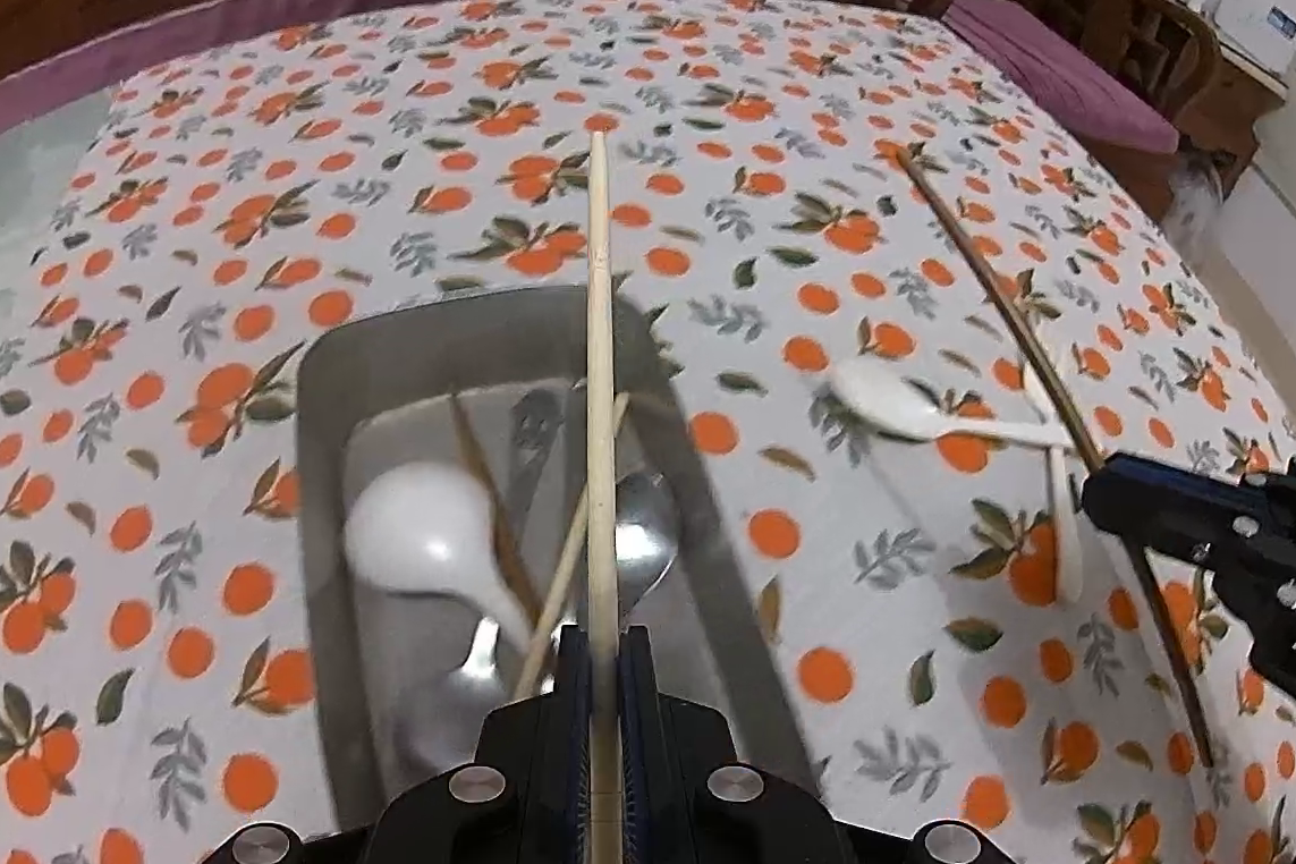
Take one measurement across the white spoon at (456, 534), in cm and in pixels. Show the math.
Actual span ≈ 4.1 cm
Edges: (431, 593), (479, 484)
Span in the image = √((479 − 431)² + (593 − 484)²) = 119 px
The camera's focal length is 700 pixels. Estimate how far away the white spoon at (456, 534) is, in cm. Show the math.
Distance from the camera = focal length × actual span / span in the image = 700 × 4.1 / 119 = 24.1 cm
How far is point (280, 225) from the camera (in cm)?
33.6
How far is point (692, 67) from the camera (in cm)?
45.7
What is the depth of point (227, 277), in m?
0.31
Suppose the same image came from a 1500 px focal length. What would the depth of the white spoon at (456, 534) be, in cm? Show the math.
Distance from the camera = focal length × actual span / span in the image = 1500 × 4.1 / 119 = 51.7 cm
